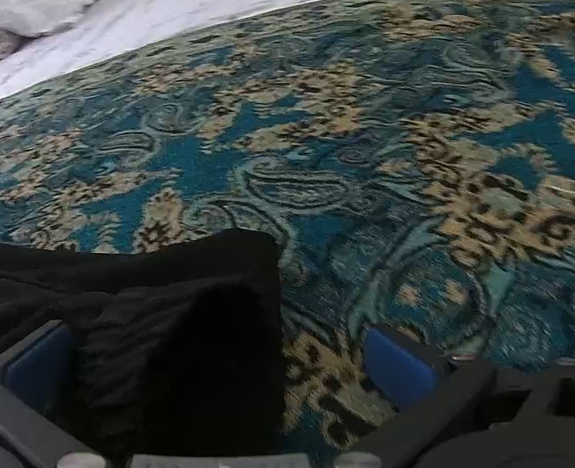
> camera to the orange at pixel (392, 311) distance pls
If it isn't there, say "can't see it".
can't see it
> Of the spot at (140, 88) and the spot at (363, 65), which has the smaller depth?
The spot at (363, 65)
> Where in the image can you see the bedspread? If it isn't there, say "can't see it".
(481, 159)
